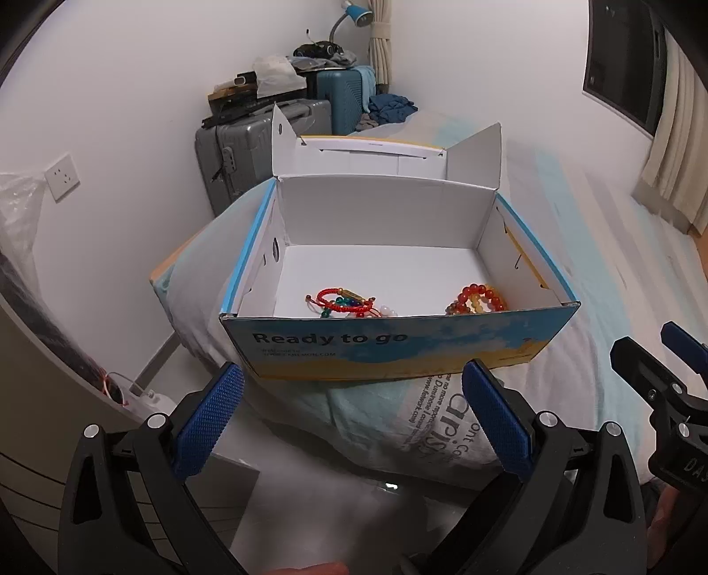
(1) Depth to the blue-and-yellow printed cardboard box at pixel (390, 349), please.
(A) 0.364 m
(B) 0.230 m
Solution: (B) 0.230 m
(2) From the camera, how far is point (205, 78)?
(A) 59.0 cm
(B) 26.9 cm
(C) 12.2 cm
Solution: (A) 59.0 cm
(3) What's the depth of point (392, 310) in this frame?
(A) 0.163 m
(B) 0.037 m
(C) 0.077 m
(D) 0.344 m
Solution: (D) 0.344 m
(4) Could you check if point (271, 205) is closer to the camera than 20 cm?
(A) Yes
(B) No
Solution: (B) No
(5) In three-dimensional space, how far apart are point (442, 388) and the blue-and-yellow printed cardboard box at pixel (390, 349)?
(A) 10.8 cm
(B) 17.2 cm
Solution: (A) 10.8 cm
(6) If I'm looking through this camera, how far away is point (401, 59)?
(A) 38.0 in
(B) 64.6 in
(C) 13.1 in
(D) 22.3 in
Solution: (A) 38.0 in
